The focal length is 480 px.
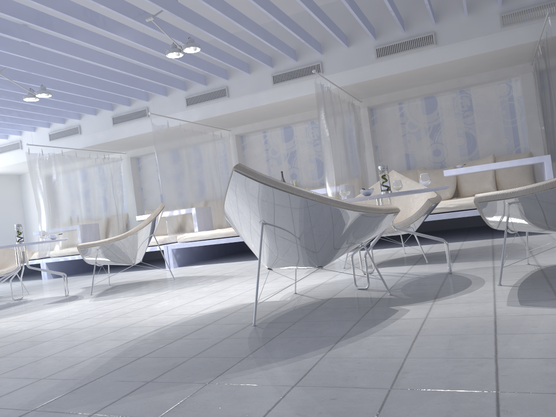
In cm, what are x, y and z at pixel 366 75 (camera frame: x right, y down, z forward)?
(110, -164, 595)

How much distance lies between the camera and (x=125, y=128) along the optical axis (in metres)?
7.51

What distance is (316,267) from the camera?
236 cm

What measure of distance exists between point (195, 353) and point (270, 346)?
0.30m

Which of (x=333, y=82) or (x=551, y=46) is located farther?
(x=333, y=82)

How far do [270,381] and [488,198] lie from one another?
1.46 metres

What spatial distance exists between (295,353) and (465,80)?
5762mm

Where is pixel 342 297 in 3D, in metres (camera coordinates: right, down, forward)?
(0.35, 0.49, 2.63)

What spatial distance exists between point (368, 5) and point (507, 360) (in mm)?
5425

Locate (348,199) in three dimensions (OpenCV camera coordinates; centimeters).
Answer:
(40, -5, 274)

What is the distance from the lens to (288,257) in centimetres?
240

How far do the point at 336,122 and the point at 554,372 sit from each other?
4.49 metres

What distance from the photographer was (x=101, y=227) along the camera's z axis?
803 cm

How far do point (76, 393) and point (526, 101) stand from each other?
20.6 feet

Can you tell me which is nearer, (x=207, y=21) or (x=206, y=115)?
(x=207, y=21)

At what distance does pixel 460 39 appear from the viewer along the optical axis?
18.1 feet

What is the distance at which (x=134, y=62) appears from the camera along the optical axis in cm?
734

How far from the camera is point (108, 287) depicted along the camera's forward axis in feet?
15.6

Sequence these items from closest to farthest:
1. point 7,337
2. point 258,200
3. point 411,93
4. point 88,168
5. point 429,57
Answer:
point 258,200 < point 7,337 < point 429,57 < point 411,93 < point 88,168

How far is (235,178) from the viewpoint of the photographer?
226cm

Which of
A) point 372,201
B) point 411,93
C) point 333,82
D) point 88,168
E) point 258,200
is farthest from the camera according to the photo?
point 88,168

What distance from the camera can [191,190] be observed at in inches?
264

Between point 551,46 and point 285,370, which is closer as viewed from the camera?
point 285,370
